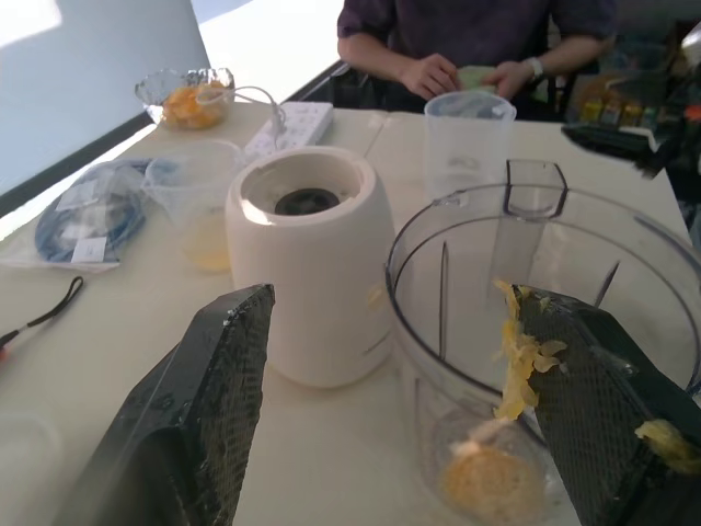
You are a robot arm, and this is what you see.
Locate a little orange pulp with one point. Answer: 482,482
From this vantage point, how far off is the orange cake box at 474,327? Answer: The camera can't see the orange cake box from here.
